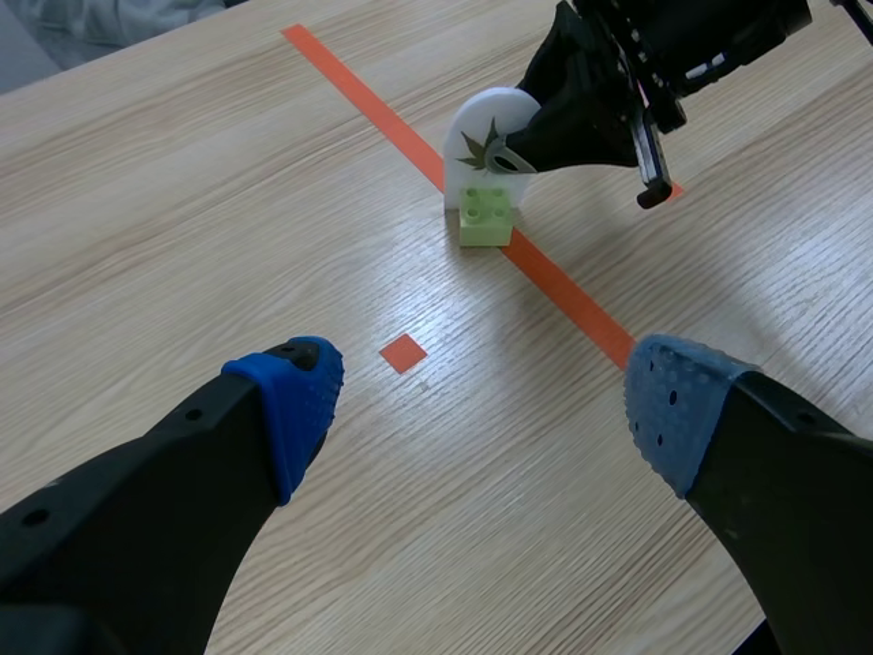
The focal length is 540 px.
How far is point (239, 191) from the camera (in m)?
0.360
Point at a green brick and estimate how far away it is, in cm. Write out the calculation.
Position in the image: (486, 212)
Endpoints: (486, 188), (486, 246)
Size in pixels = 246 - 188 = 58 px
Physical size ≈ 3.4 cm
Depth = focal length · physical size / size in pixels = 540 · 3.4 / 58 = 31.7 cm
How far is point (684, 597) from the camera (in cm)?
24.0
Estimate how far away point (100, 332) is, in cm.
31.3
